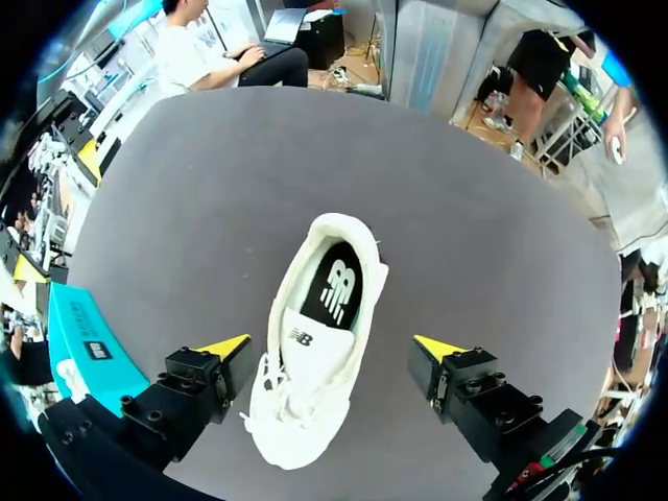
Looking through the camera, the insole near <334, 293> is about 8.6 inches away.
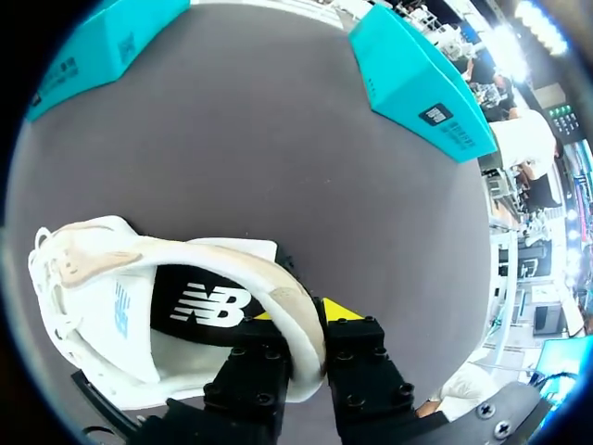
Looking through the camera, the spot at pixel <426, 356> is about 10.9 inches away.
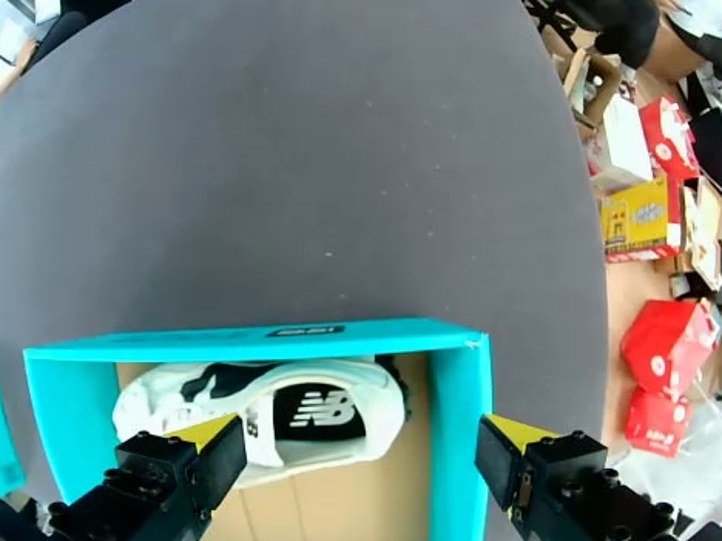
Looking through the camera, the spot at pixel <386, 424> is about 7.6 inches away.
